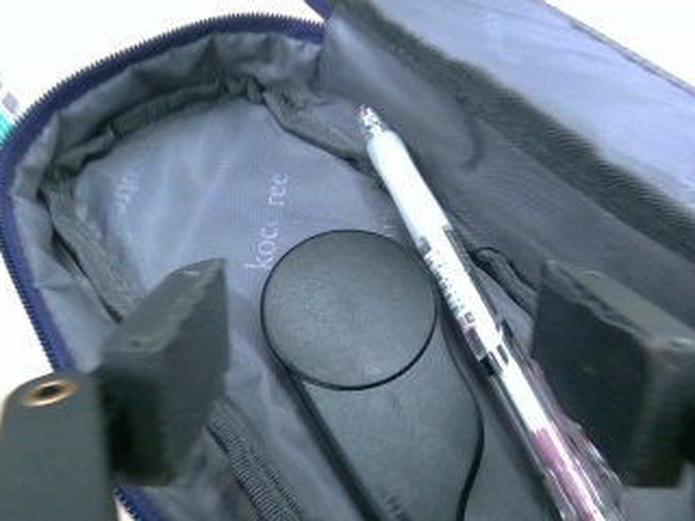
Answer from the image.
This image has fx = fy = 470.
From the camera, how far is the white pen near (426,218)? I need it in m. Answer: 0.140
From the camera, how far is pixel (554,174)? I need it in m. Answer: 0.124
From the camera, how far is pixel (407,213)? I need it in m. Answer: 0.144
From the camera, how far is pixel (400,354)? I need it in m. Answer: 0.121
From the camera, how far is pixel (398,72)? I need it in m. Answer: 0.150
